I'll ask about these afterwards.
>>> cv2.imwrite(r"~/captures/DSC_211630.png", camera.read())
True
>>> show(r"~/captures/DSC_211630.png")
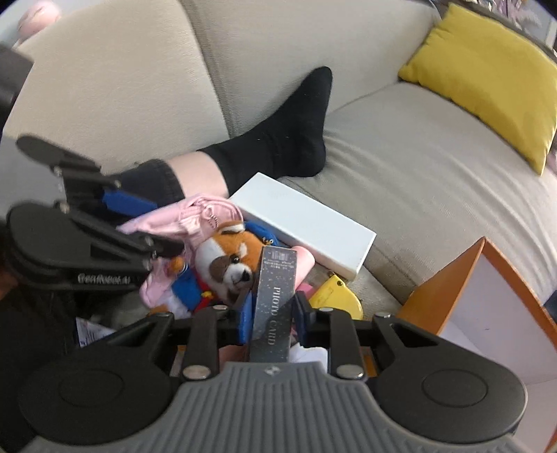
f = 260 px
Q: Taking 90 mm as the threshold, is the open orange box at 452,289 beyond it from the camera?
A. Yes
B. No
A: A.
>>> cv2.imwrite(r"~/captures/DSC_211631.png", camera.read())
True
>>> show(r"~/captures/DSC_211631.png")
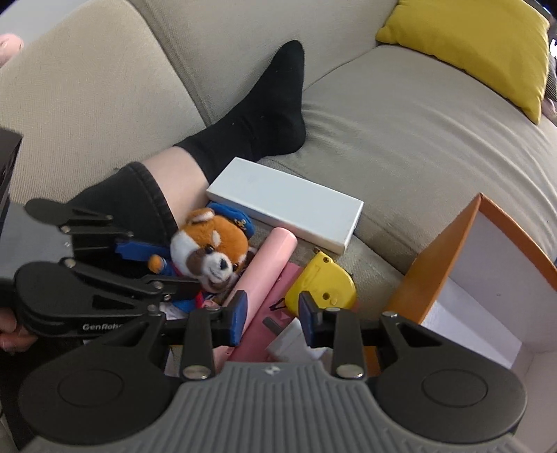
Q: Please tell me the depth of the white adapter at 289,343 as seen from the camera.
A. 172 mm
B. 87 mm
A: A.
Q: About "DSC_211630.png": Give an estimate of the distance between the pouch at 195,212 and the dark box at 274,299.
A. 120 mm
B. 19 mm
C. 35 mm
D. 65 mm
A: A.
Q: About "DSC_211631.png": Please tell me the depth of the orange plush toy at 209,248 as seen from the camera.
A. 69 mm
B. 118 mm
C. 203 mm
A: C.
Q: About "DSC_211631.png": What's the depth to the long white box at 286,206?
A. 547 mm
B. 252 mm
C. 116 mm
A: B.
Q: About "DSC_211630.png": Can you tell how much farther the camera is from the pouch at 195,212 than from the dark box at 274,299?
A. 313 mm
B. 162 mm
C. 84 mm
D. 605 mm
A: C.
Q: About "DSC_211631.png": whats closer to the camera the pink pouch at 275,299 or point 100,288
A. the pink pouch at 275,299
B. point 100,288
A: B.
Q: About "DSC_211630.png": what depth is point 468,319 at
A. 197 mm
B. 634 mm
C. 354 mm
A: A.
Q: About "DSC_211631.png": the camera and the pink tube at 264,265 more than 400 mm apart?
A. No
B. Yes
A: A.
